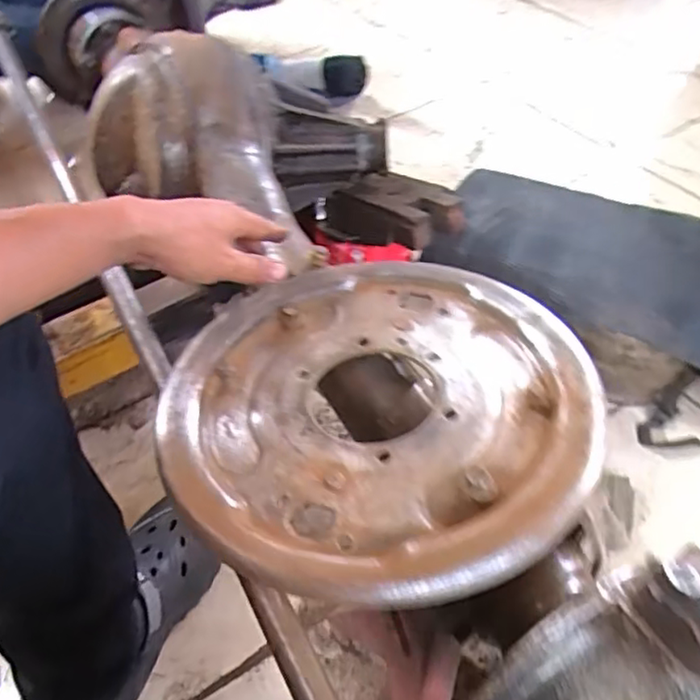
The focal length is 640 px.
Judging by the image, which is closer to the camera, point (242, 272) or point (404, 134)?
point (242, 272)

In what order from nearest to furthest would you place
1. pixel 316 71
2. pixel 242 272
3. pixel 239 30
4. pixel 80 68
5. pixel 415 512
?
pixel 415 512 < pixel 242 272 < pixel 80 68 < pixel 316 71 < pixel 239 30

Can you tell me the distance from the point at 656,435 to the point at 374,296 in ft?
1.672

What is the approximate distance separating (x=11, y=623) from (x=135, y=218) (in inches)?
15.11

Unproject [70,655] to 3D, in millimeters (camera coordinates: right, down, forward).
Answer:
(-248, 271, 563)

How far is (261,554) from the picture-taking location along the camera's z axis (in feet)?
1.187

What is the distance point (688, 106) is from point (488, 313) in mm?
1130

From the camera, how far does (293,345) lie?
20.21 inches

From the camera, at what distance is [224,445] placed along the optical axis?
17.45 inches

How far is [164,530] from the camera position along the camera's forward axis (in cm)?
71.3

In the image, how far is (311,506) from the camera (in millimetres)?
393

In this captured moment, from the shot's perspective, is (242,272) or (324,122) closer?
(242,272)

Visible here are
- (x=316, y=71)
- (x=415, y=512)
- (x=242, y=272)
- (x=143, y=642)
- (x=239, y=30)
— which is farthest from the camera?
(x=239, y=30)

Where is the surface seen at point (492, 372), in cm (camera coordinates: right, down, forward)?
(10.7, 1.7, 48.4)

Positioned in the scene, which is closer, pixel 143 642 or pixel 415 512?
pixel 415 512

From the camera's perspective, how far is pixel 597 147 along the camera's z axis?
1.332 m

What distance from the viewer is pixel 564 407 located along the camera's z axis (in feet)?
1.393

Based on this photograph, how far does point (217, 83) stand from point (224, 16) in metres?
1.430

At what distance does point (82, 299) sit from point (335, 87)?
0.765 m

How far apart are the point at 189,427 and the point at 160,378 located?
0.077 m

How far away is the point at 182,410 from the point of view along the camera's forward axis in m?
0.443

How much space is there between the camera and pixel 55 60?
0.966 meters

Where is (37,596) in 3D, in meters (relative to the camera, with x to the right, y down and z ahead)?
(-0.262, 0.207, 0.531)
